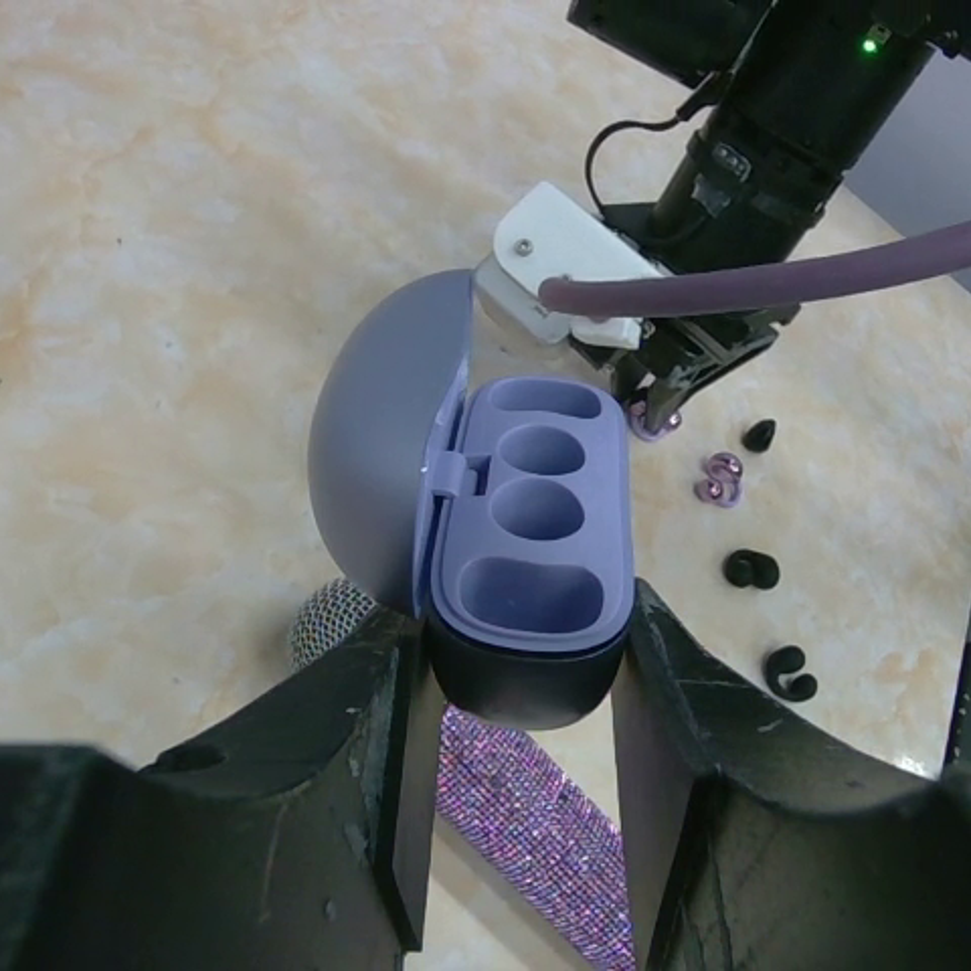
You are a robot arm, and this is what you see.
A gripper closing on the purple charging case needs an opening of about 57 millimeters.
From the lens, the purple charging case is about 123 millimeters away.
